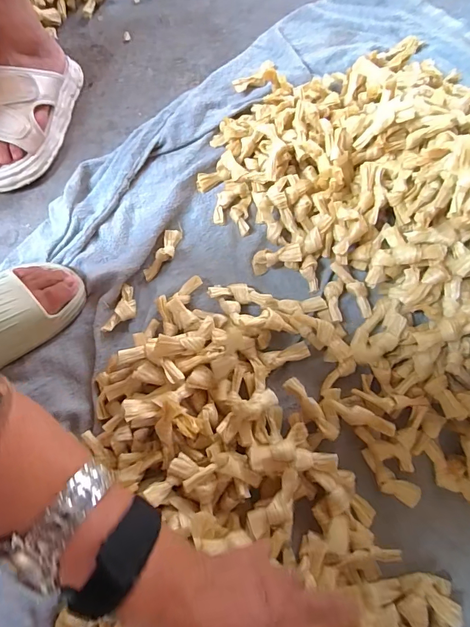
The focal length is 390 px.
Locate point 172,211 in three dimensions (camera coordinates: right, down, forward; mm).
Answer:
(-83, -136, 517)

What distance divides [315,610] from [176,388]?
22.3 centimetres

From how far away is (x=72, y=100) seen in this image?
1.975ft

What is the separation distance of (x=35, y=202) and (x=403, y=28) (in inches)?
25.69

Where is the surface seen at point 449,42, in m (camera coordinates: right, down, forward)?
(0.345, -0.436, 0.625)

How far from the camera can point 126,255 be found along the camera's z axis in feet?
1.68

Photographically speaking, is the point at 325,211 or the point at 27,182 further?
the point at 27,182

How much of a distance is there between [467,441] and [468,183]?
0.26 meters

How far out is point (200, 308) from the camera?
1.572 ft

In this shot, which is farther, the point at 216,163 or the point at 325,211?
the point at 216,163

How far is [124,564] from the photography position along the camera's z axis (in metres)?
0.20

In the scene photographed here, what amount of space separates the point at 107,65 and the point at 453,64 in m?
0.55

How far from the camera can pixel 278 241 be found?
502 mm

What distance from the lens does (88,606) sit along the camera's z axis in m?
0.21

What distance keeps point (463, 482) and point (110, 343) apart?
16.10 inches

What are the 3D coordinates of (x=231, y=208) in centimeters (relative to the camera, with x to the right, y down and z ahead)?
(-0.4, -13.9, 51.7)

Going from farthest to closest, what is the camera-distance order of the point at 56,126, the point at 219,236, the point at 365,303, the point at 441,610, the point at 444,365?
the point at 56,126 > the point at 219,236 > the point at 365,303 > the point at 444,365 > the point at 441,610

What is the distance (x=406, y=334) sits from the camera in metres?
0.43

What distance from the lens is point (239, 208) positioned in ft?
1.69

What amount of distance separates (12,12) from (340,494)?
70.5 cm

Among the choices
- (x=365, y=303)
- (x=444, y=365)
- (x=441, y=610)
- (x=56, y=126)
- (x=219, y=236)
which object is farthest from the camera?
(x=56, y=126)

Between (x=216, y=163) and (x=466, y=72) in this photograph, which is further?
(x=466, y=72)

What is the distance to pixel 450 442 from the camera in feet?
1.37
